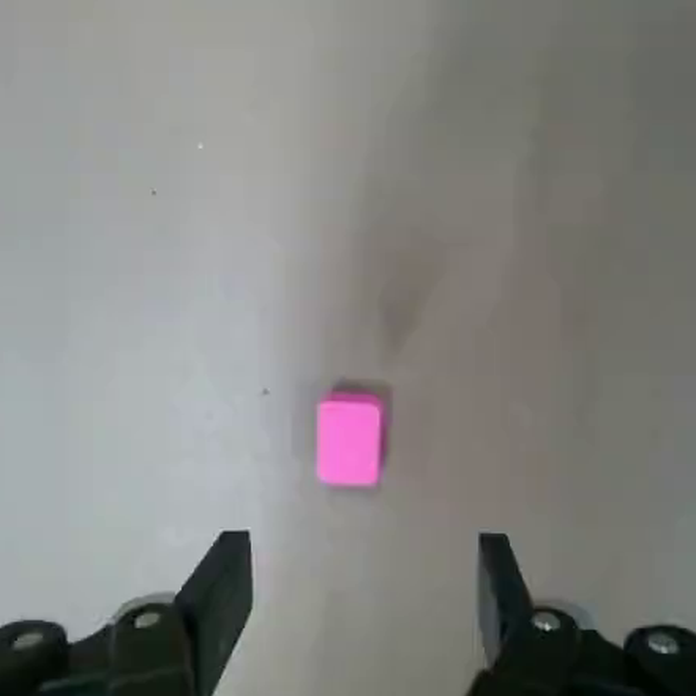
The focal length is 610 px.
I need to know whether the small pink rectangular block is less than 33mm from the hand's fingertips.
nope

